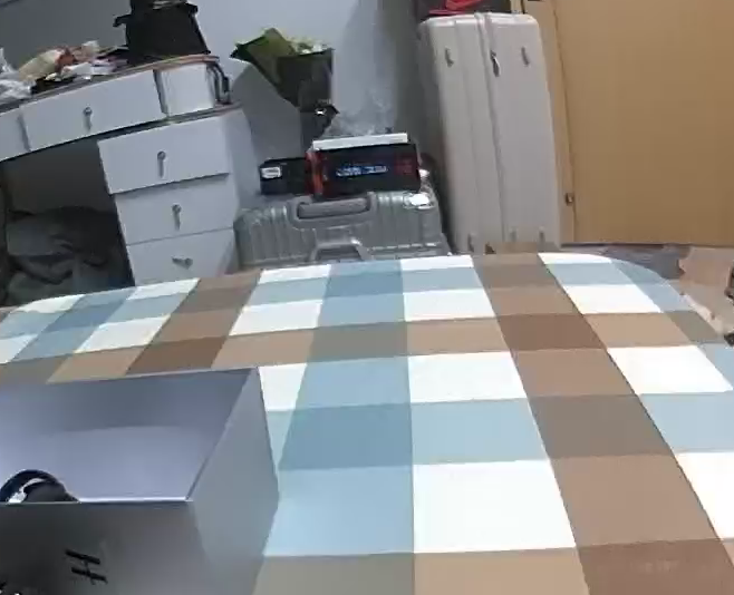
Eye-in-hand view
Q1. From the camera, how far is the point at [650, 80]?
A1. Close to 2.1 metres.

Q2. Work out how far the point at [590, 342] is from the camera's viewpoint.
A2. The camera is 0.4 metres from the point at [590, 342].

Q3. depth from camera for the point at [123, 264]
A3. Roughly 2.0 metres from the viewpoint.

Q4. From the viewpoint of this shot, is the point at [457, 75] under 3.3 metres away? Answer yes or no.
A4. Yes

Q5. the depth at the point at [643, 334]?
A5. That's 0.4 metres.

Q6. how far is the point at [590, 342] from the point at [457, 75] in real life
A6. The distance is about 1.3 metres.

